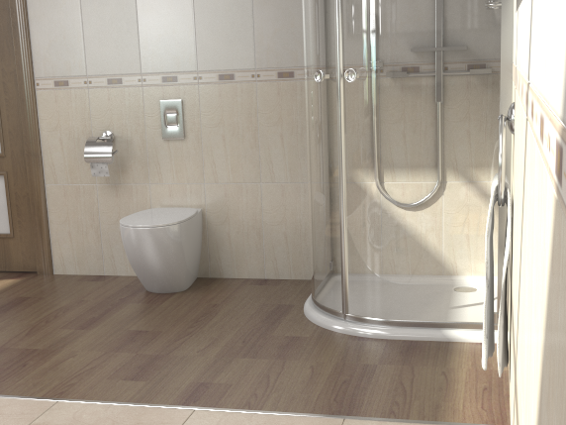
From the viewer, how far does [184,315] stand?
396cm

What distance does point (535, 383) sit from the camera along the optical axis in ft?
3.48

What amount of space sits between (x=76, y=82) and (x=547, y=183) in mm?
4009

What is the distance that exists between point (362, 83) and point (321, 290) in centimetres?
92

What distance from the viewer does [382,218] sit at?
347 centimetres

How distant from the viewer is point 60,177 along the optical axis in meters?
4.72

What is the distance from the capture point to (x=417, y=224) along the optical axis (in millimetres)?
3437

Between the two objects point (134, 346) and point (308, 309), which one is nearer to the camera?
point (134, 346)

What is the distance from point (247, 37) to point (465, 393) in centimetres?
219

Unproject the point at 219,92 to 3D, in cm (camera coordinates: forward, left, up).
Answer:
(443, 32, 60)

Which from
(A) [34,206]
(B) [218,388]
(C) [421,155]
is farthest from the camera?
(A) [34,206]

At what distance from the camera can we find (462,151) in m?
3.35

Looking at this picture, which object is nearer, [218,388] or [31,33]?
[218,388]

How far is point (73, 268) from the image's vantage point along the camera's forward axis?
4.80 meters

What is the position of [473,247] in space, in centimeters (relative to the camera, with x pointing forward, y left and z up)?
(340, -74, -13)

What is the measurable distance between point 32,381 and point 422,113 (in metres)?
1.77

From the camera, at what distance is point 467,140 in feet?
10.9

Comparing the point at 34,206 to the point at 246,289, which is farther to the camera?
the point at 34,206

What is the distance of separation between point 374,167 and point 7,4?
234 cm

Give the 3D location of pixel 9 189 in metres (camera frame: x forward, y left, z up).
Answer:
(4.83, 1.51, 0.12)

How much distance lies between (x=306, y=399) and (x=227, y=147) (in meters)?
1.86

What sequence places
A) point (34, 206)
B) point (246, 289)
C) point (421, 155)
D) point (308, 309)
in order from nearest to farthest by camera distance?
point (421, 155)
point (308, 309)
point (246, 289)
point (34, 206)

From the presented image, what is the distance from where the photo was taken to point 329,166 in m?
3.59
